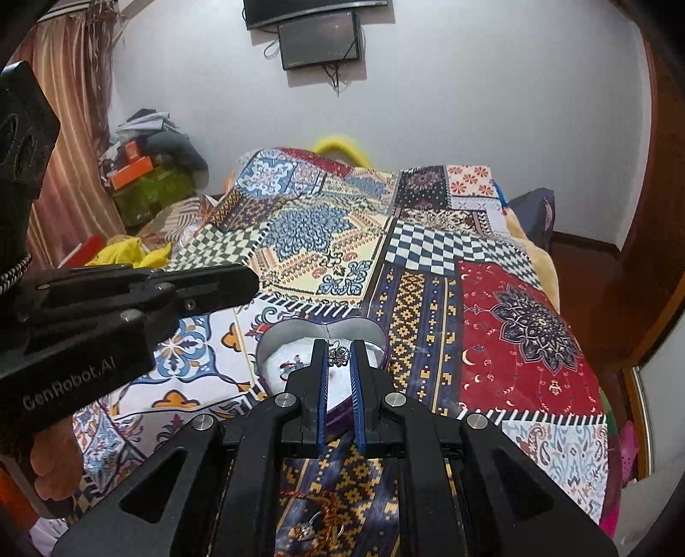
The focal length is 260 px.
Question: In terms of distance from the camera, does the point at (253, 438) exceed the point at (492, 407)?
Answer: no

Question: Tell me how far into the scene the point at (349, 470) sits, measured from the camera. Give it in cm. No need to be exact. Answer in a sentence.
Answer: By my estimate, the point at (349, 470) is 14 centimetres from the camera.

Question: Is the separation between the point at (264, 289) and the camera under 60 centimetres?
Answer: yes

